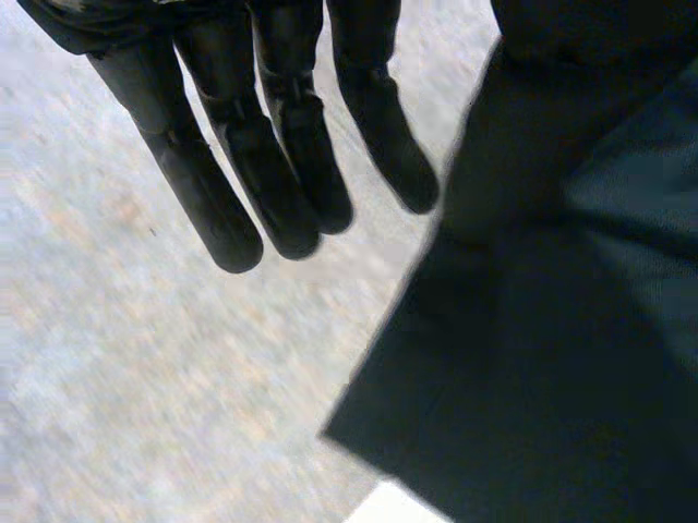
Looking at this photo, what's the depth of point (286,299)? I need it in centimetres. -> 47.7 cm
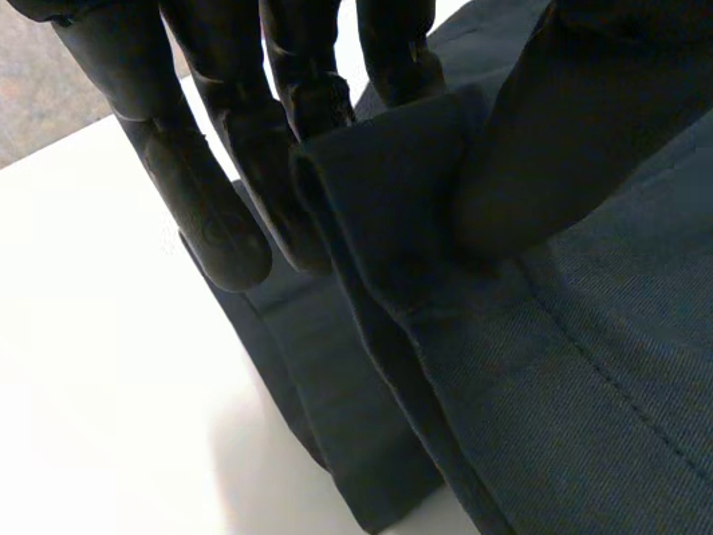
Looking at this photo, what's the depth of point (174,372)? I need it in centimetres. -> 33.4 cm
